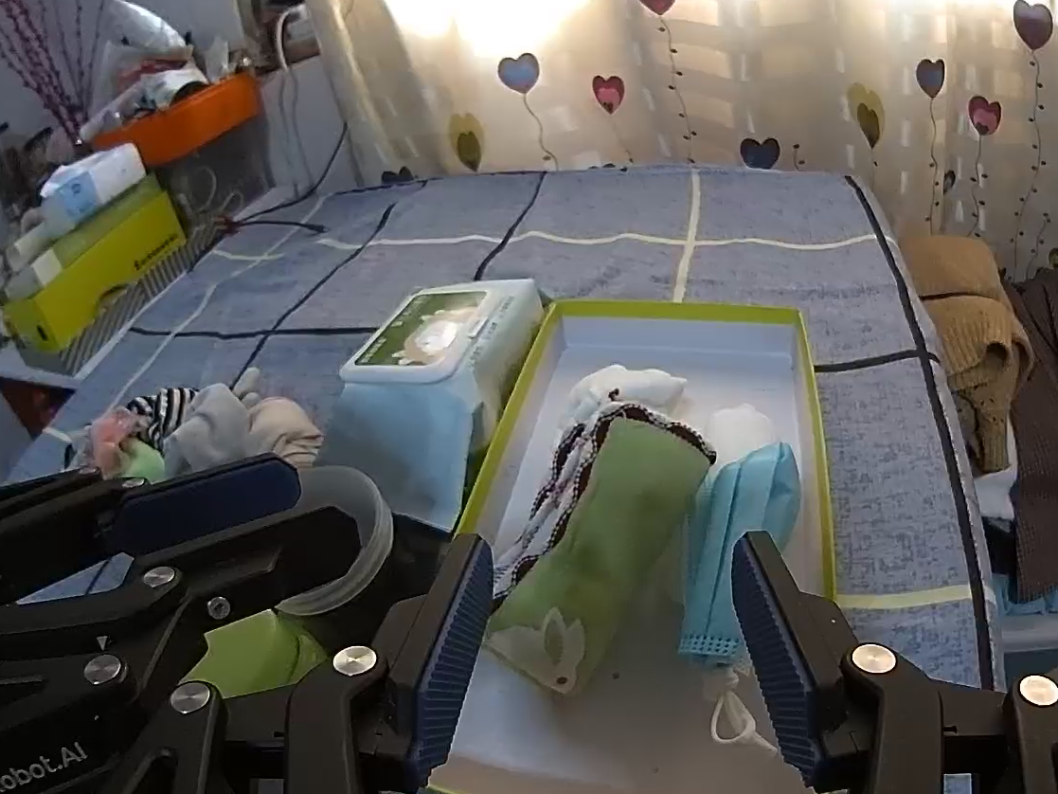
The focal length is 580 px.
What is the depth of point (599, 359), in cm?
36.1
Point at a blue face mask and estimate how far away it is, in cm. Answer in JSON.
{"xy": [754, 494], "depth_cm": 20.2}
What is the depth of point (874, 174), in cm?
60.9
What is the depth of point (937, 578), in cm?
21.8
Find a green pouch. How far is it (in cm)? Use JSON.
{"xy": [554, 626], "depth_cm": 19.9}
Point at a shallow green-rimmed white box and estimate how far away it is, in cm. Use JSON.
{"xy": [622, 754], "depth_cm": 18.9}
